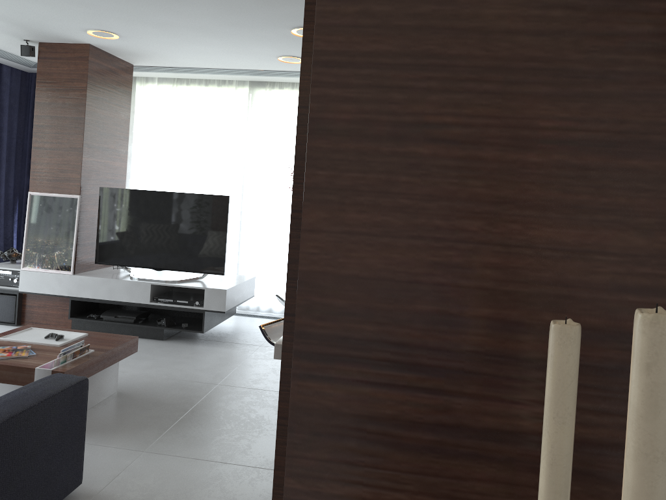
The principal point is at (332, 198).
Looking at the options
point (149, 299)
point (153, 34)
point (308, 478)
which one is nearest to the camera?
point (308, 478)

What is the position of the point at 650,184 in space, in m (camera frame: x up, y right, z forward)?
(0.01, 0.25, 0.46)

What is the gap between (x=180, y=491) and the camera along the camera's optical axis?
2537 millimetres

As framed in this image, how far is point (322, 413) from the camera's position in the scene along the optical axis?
1.62ft

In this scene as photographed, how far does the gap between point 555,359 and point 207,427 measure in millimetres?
3311

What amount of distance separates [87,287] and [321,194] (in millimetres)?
5066

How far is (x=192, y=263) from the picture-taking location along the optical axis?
510 centimetres

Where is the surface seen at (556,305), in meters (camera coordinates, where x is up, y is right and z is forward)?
(-0.09, 0.18, 0.47)

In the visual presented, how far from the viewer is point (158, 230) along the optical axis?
5.15 metres

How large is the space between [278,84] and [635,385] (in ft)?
20.8

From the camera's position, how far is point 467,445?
0.48 metres

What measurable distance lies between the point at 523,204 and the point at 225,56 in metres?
5.09

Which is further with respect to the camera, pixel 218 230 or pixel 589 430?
pixel 218 230

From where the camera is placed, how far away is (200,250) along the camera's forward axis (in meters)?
5.08

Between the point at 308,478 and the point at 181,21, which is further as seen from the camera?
the point at 181,21

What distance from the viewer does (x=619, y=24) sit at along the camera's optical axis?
1.51 feet

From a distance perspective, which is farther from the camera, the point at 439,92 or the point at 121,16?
the point at 121,16

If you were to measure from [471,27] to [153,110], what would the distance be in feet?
21.5

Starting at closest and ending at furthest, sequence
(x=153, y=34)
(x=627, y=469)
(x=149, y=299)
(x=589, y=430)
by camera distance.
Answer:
(x=627, y=469), (x=589, y=430), (x=153, y=34), (x=149, y=299)

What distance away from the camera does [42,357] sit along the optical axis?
320 centimetres

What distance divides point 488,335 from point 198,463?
2727mm

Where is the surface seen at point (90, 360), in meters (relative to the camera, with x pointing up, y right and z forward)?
(-0.91, -1.36, 3.23)

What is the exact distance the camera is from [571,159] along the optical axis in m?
0.46
